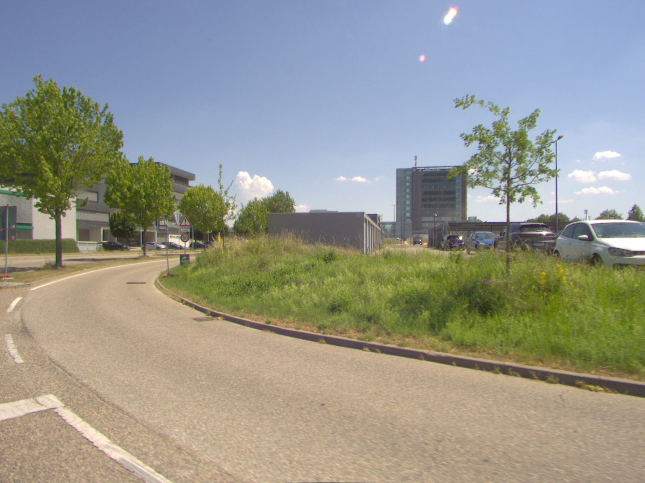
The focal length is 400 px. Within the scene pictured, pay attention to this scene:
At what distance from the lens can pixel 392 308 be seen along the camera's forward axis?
762cm

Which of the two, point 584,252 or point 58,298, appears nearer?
point 584,252

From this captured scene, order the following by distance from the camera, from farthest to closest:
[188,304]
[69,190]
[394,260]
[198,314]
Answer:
1. [69,190]
2. [394,260]
3. [188,304]
4. [198,314]

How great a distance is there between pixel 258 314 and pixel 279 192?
67.8 m

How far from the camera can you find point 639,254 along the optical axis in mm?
8261

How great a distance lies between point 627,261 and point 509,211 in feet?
9.89

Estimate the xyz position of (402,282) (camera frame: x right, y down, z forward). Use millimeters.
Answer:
(1892, 944, 9394)

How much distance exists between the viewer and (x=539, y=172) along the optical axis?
697cm

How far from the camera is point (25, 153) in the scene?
66.5 feet

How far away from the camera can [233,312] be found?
30.5 ft

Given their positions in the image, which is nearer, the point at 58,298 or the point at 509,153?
the point at 509,153

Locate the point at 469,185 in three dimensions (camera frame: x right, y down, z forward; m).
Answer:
(2.97, -1.09, 8.01)

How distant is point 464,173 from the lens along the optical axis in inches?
316

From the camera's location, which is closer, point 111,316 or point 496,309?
point 496,309

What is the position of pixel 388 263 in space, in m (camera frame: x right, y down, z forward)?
(1.87, 0.60, 11.21)

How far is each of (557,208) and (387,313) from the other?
3752cm

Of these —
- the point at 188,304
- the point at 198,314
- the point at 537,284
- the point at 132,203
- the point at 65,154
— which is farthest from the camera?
the point at 132,203

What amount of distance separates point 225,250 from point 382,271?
32.8 ft

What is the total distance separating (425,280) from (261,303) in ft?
13.0

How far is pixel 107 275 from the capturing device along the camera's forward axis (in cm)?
2053

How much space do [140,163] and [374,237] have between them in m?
21.1

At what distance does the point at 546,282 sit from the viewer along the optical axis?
6.71 meters

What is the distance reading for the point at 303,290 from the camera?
982 cm
